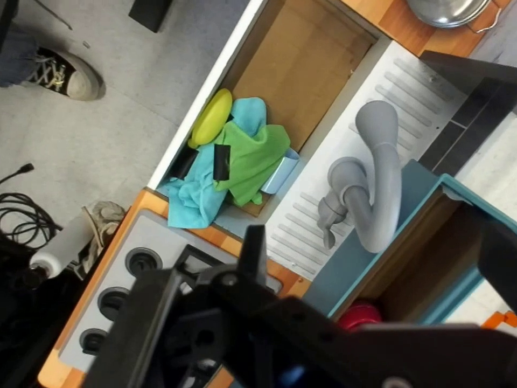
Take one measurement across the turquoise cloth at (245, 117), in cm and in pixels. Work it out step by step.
Real size: about 4.7 cm
Edge pixels: (233, 117), (266, 117)
Apparent size = 266 - 233 = 33 px
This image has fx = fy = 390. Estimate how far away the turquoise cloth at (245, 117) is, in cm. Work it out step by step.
Distance from the camera = focal length * real size / apparent size = 390 * 4.7 / 33 = 55.5 cm
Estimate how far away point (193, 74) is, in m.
1.04
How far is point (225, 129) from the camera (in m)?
0.49
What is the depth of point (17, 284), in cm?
101.9
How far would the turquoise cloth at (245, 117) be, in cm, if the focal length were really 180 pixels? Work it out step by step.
Distance from the camera = focal length * real size / apparent size = 180 * 4.7 / 33 = 25.6 cm
